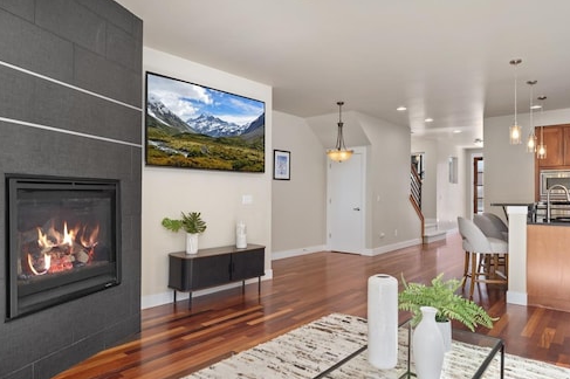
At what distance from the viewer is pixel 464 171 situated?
41.2ft

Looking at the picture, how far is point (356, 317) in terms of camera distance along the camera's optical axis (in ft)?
12.2

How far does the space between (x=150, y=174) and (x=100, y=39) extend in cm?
149

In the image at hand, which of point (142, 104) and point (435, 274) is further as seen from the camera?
point (435, 274)

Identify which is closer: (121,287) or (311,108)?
(121,287)

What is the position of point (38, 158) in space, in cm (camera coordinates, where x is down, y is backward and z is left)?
(-19, -247, 149)

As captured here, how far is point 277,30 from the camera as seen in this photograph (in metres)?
3.53

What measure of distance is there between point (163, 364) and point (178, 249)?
5.70 feet

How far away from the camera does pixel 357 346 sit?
2.98m

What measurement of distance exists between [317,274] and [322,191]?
2626 millimetres

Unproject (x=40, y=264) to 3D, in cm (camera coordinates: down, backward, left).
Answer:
(47, -254, 151)

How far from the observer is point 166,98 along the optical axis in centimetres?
417

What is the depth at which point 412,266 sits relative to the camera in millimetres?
6440

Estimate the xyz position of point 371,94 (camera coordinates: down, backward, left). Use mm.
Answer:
(-1384, -5717, -1262)

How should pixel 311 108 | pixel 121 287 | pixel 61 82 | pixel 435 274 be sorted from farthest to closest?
pixel 311 108 → pixel 435 274 → pixel 121 287 → pixel 61 82

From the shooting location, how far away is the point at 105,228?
307 cm

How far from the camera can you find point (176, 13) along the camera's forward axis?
10.6 feet

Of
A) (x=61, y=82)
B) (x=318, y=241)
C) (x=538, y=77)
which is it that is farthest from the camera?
(x=318, y=241)

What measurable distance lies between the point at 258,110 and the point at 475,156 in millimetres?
10107

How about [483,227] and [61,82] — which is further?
[483,227]

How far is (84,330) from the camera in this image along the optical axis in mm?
2826

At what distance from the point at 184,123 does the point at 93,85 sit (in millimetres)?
1478

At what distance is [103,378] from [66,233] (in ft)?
3.18
